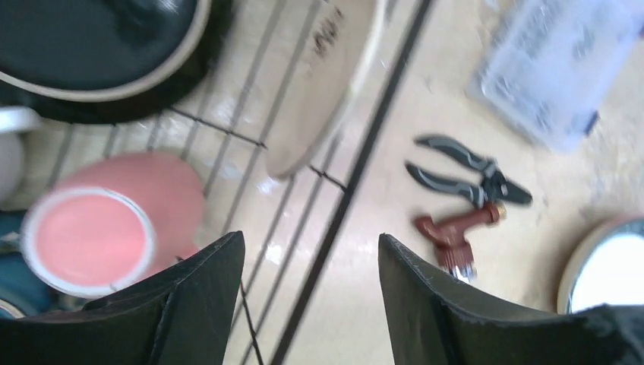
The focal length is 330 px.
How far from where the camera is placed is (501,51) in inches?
12.94

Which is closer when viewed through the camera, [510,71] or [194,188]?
[194,188]

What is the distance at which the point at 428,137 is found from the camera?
34.1 cm

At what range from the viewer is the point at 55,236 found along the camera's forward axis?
158mm

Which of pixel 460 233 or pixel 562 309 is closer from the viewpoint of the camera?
pixel 460 233

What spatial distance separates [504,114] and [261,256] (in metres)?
0.29

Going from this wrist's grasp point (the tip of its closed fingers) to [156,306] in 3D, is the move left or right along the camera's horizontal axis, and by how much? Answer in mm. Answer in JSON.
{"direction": "left", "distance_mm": 30}

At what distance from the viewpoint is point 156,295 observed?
78 mm

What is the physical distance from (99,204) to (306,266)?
0.21m

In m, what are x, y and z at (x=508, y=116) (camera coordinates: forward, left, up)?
(0.348, -0.195, 0.072)

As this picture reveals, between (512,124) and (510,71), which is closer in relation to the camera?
(510,71)

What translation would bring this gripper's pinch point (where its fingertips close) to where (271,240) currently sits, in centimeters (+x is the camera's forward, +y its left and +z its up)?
(17.2, 4.6, -3.1)

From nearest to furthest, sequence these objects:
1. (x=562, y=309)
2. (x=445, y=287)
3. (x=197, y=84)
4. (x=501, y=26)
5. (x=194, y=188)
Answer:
(x=445, y=287), (x=194, y=188), (x=197, y=84), (x=501, y=26), (x=562, y=309)

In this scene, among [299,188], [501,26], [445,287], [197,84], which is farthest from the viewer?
[501,26]

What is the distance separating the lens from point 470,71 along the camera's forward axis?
347 mm

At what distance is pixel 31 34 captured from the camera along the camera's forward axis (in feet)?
0.68

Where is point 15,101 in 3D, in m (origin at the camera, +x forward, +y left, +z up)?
(0.216, 0.207, 0.055)

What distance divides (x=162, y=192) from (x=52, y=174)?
0.14m

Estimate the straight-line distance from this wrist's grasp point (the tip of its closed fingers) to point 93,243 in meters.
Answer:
0.11

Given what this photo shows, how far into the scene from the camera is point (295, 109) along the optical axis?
11.74 inches

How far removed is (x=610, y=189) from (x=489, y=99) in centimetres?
26.0

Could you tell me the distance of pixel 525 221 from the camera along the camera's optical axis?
1.337 ft

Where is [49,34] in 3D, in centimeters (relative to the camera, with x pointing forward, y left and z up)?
(21.1, 18.0, 9.7)

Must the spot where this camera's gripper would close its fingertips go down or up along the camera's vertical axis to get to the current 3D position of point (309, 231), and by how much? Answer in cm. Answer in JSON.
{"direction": "down", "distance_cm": 2.3}

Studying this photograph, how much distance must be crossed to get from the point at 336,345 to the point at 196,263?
0.31 metres

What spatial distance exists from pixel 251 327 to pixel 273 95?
0.23 metres

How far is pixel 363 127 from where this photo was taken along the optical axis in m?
0.33
